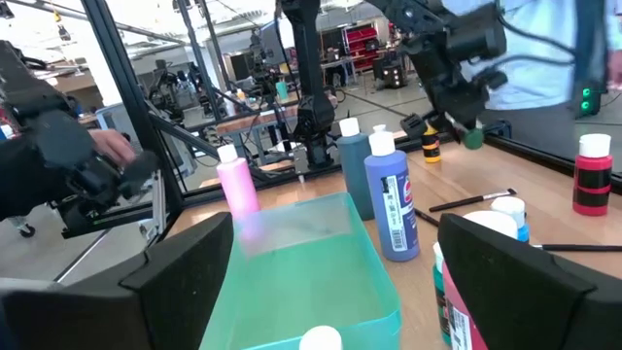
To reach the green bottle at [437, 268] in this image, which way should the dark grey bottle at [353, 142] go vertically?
down
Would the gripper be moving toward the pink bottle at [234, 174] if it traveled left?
yes
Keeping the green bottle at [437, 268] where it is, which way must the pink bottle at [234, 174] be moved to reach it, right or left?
right
